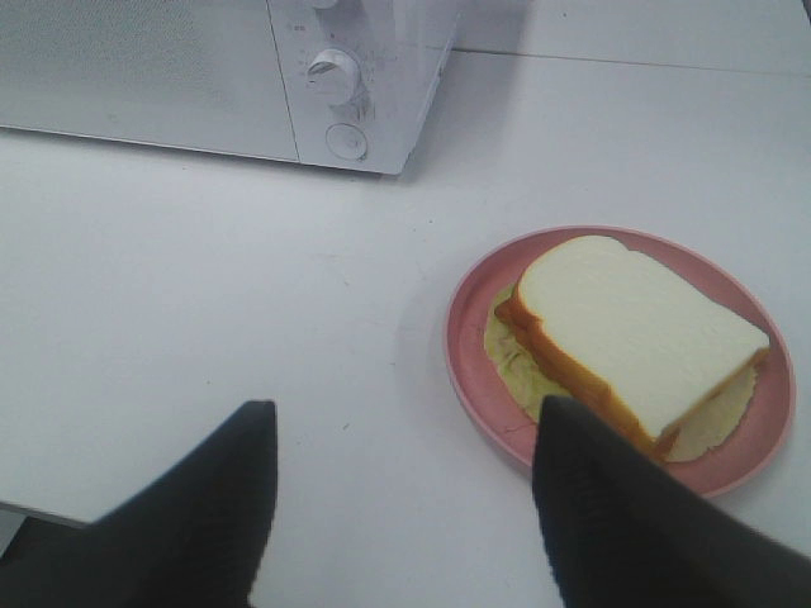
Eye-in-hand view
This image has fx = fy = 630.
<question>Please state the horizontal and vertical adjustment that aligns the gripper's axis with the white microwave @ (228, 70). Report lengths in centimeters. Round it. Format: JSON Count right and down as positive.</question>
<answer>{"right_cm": -13, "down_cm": -5}</answer>
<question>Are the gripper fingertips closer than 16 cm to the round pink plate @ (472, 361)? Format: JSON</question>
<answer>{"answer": false}</answer>
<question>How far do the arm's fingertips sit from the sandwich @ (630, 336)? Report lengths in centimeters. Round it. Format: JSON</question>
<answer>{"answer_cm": 29}</answer>
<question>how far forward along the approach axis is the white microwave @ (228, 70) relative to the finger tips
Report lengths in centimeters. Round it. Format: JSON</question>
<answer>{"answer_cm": 43}</answer>
